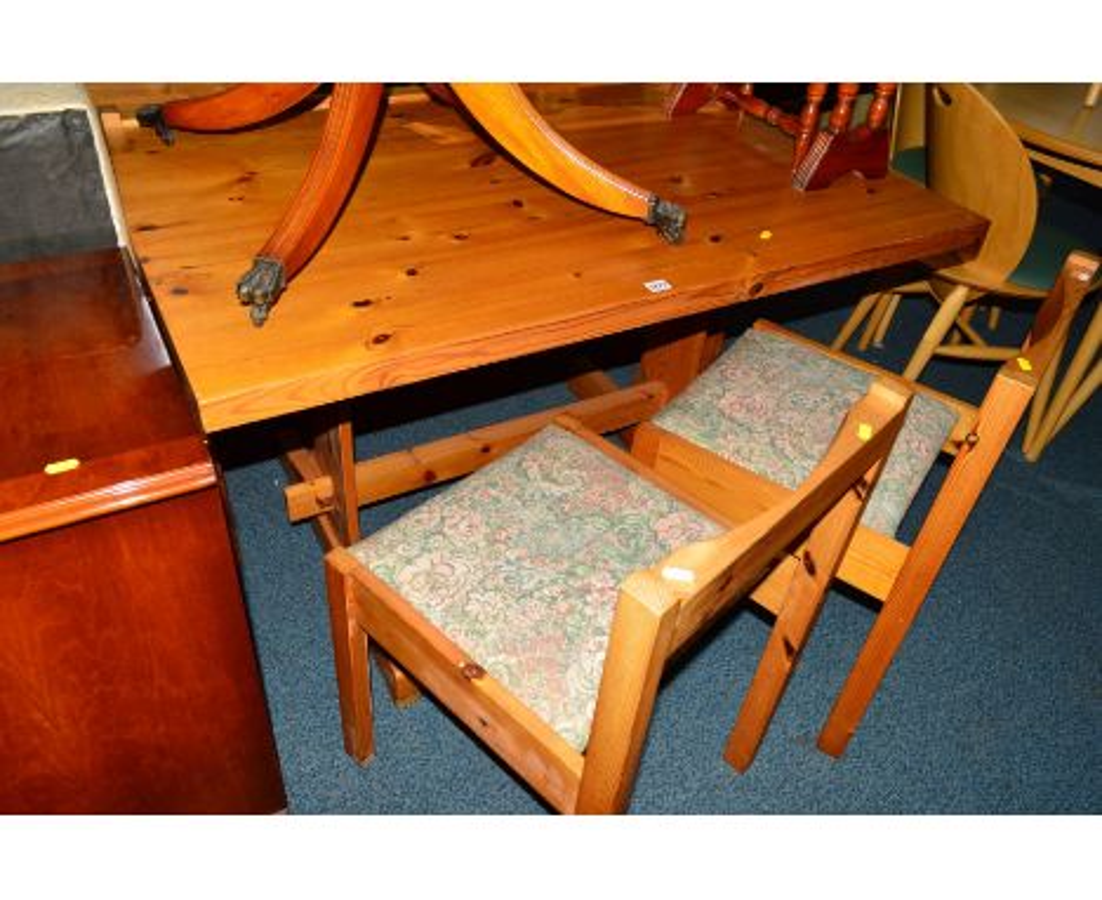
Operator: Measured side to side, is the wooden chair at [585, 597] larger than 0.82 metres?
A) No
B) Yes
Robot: A
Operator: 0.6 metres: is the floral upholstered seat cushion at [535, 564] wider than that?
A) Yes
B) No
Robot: B
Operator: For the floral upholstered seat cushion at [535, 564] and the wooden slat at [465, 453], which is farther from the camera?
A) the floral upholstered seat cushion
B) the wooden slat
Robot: B
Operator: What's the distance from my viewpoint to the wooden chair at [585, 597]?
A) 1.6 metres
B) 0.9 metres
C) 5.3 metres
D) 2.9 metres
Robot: A
